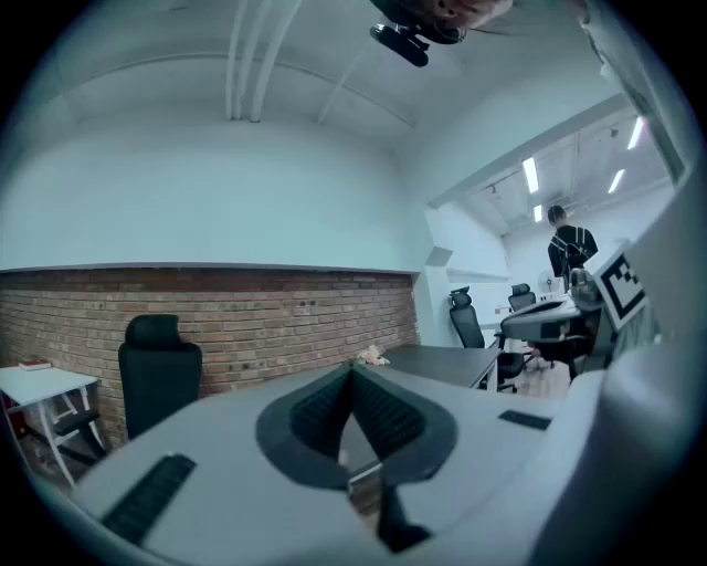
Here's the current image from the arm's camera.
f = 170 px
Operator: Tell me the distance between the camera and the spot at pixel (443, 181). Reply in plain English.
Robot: It's 1.44 metres away.
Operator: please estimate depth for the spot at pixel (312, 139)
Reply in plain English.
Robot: Estimated at 1.26 metres.
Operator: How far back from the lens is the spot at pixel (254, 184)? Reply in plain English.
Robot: 0.91 metres from the camera.
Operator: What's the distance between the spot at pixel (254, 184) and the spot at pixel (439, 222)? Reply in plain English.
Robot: roughly 1.71 metres
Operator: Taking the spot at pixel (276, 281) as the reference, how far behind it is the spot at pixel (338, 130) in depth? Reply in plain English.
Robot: Close to 0.49 metres.
